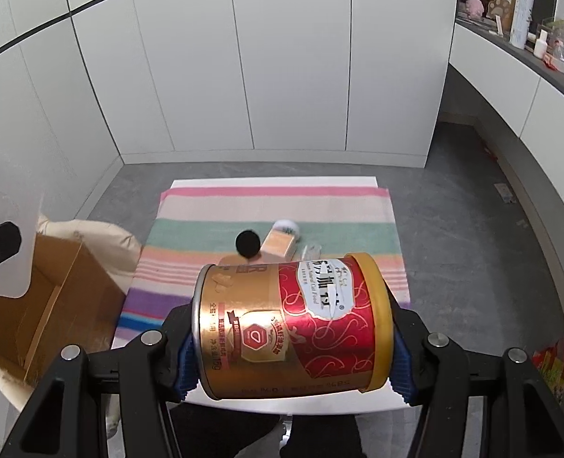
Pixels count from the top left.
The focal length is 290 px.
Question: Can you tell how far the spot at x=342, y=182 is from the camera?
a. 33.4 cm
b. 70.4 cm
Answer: b.

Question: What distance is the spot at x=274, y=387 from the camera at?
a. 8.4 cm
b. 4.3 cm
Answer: a.

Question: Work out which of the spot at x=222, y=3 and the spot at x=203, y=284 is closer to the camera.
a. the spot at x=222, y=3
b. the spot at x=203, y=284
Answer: b.

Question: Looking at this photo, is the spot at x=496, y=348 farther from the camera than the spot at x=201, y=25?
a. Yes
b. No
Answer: b.

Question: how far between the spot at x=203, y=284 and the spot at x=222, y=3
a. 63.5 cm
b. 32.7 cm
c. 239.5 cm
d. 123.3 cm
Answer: d.

